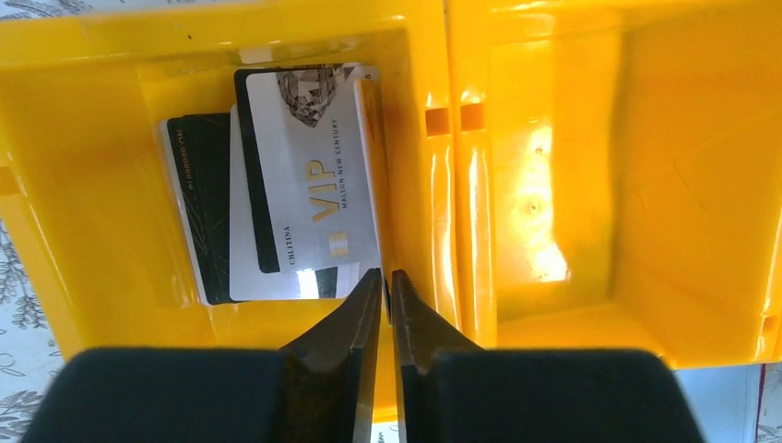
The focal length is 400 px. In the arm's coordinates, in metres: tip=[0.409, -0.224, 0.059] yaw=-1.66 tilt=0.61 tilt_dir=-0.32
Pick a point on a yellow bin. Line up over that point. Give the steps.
Yellow bin: at (617, 92)
Where the gripper would land: (377, 249)
Offset right in the picture ≈ 0.116 m
Offset up in the picture ≈ 0.070 m
Picture right, in the arm's axes = (cos(yaw), sin(yaw)) = (cos(-1.66), sin(-1.66)) = (-0.089, -0.996)
Picture up, in the arm's axes = (-sin(yaw), cos(yaw)) = (0.996, -0.089)
Move = offset right * picture right + offset up * picture up = 0.116 * (-0.089, -0.996) + 0.070 * (0.996, -0.089) = (0.059, -0.122) m
Target = tip + move = (0.409, -0.224) + (0.059, -0.122) = (0.468, -0.346) m
Distance to move = sqrt(0.059^2 + (-0.122)^2) = 0.136 m
Already lined up (within 0.02 m)? 0.136 >= 0.02, so no
